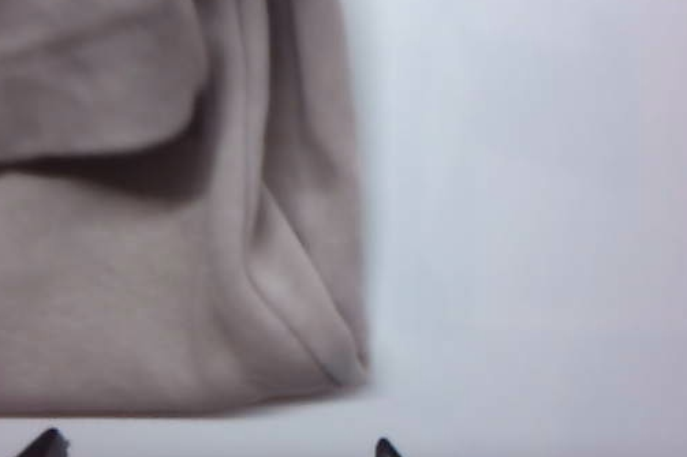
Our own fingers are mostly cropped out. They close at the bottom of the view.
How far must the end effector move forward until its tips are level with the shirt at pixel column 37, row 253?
2.5 inches along the approach axis.

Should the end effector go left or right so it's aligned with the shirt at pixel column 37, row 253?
Going by the photo, left.

